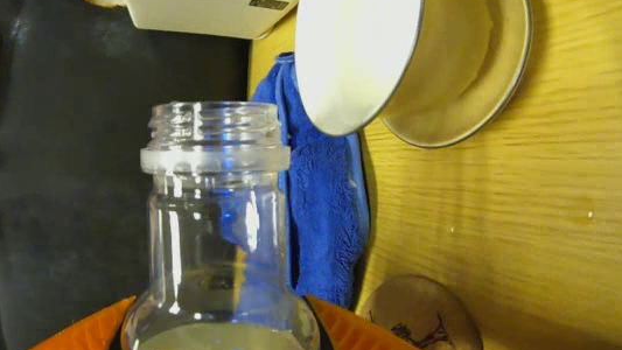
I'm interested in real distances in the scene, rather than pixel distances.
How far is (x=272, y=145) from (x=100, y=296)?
1.415 feet

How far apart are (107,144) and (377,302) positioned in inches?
13.66

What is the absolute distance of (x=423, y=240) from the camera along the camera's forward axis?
18.6 cm

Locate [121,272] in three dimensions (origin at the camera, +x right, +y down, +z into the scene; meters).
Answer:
(-0.225, 0.142, 0.403)

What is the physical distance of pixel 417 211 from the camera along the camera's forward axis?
0.626ft

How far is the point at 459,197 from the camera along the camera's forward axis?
167 millimetres

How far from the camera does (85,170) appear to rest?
370 mm

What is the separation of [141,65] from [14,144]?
189 mm

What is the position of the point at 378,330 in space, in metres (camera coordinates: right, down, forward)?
(0.024, 0.057, 0.111)

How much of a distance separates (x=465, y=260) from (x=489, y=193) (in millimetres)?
36

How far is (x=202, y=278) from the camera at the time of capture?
0.09 m

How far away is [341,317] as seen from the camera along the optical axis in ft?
0.39

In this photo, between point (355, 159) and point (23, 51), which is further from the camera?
point (23, 51)

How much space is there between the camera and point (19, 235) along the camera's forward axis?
33.5cm

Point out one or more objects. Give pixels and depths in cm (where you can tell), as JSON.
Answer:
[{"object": "counter", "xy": [584, 212]}, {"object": "saucer", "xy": [502, 37]}, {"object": "blue cloth", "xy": [321, 189], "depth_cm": 24.2}, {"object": "teacup", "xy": [375, 20]}, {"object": "water bottle", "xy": [221, 307]}]

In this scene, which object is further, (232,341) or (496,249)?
(496,249)

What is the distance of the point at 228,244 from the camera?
0.09 meters

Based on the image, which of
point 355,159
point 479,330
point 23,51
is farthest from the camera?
point 23,51
